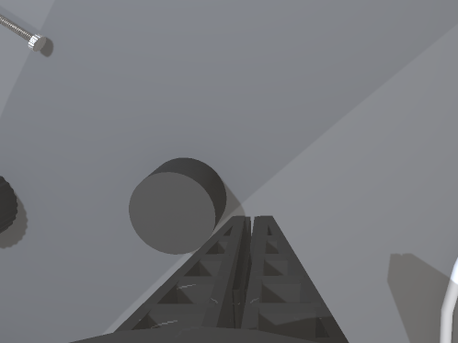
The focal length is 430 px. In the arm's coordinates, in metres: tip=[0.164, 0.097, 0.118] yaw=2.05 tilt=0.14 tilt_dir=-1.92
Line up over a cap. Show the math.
Cap: at (177, 206)
Going straight down, the gripper lands at: (290, 136)
Gap right in the picture ≈ -0.057 m
Gap up in the picture ≈ -0.032 m
Picture right, in the arm's axes = (cos(yaw), sin(yaw)) = (cos(2.05), sin(2.05)) = (-0.461, 0.887)
Picture up, in the arm's axes = (-sin(yaw), cos(yaw)) = (-0.887, -0.461)
Move = gap right * picture right + gap up * picture up = -0.057 * (-0.461, 0.887) + (-0.032) * (-0.887, -0.461) = (0.055, -0.036) m
Target = tip + move = (0.164, 0.097) + (0.055, -0.036) = (0.219, 0.061) m
Length of the move = sqrt(0.055^2 + (-0.036)^2) = 0.066 m
Already lined up (within 0.02 m)? 0.066 >= 0.02, so no
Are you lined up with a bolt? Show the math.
Bolt: at (33, 40)
Going straight down, the gripper lands at: (290, 136)
Gap right in the picture ≈ -0.137 m
Gap up in the picture ≈ 0.052 m
Picture right, in the arm's axes = (cos(yaw), sin(yaw)) = (cos(2.05), sin(2.05)) = (-0.461, 0.887)
Picture up, in the arm's axes = (-sin(yaw), cos(yaw)) = (-0.887, -0.461)
Move = gap right * picture right + gap up * picture up = -0.137 * (-0.461, 0.887) + 0.052 * (-0.887, -0.461) = (0.017, -0.145) m
Target = tip + move = (0.164, 0.097) + (0.017, -0.145) = (0.181, -0.048) m
Length of the move = sqrt(0.017^2 + (-0.145)^2) = 0.146 m
Lined up (within 0.02 m)? 0.146 >= 0.02, so no
